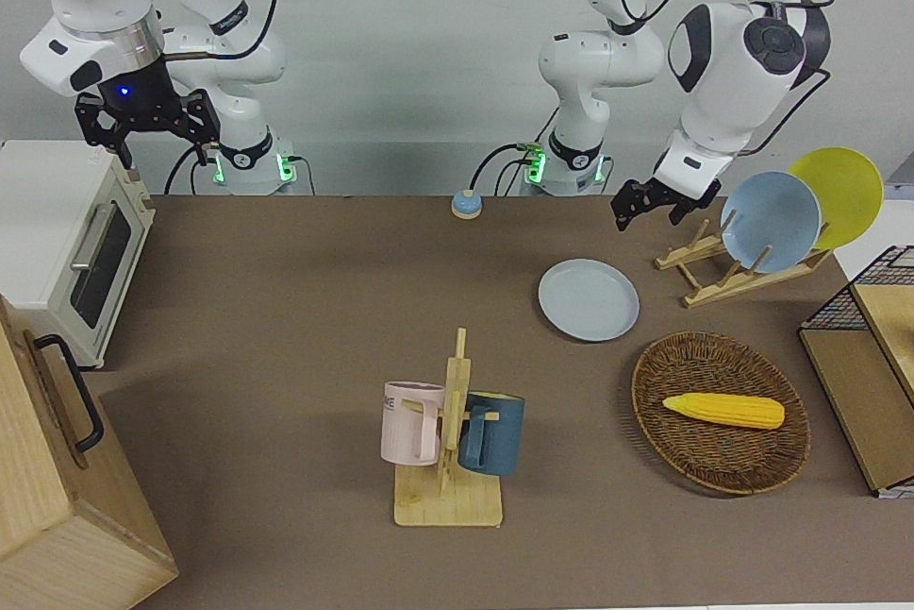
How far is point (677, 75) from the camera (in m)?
0.73
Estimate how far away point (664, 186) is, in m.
0.81
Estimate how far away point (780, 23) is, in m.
0.63
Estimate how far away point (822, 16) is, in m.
0.69
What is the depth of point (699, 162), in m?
0.73
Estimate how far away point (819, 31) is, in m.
0.69
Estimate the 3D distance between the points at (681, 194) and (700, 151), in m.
0.09
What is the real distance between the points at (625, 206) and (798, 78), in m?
0.25
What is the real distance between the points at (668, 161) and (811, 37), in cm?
21.1
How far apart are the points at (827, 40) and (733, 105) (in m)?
0.17
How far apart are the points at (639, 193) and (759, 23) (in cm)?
25.9
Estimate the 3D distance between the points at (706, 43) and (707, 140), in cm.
11.1
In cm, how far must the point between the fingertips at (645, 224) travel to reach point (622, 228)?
5.2
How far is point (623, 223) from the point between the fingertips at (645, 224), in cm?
5.3
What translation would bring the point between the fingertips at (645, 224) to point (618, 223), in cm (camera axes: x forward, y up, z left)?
-2.5, -0.2, 5.3
